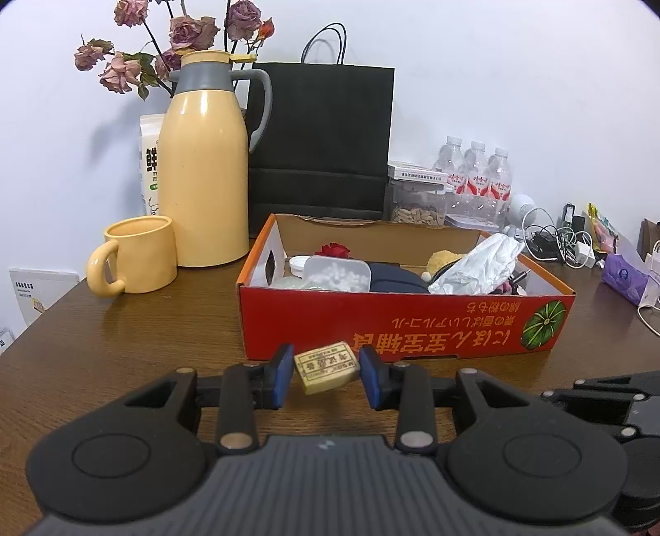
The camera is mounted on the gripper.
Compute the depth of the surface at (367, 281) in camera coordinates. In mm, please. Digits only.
295
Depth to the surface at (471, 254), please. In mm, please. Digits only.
320
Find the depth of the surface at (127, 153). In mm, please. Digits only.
568
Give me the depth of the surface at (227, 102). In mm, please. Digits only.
359
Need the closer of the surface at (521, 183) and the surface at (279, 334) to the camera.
surface at (279, 334)
